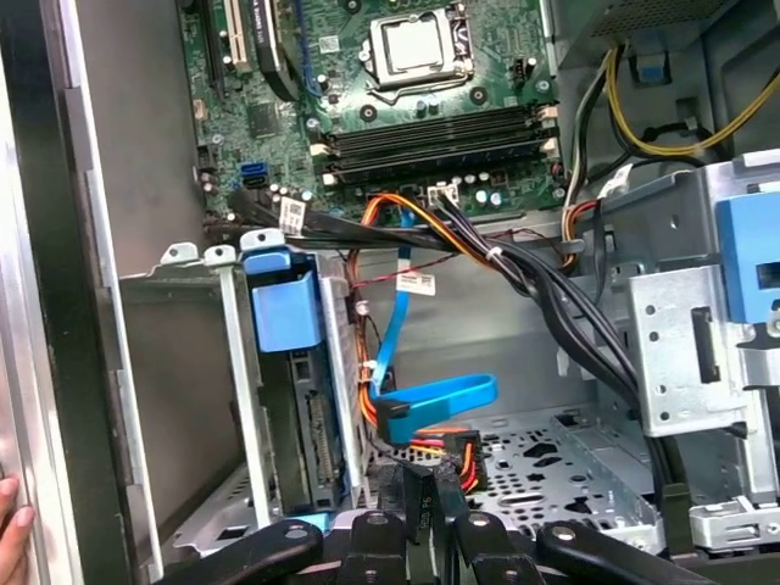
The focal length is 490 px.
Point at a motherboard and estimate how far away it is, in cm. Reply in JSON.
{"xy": [332, 104], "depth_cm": 32.5}
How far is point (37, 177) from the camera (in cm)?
17.5
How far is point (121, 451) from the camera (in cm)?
18.0
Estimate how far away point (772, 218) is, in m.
0.167
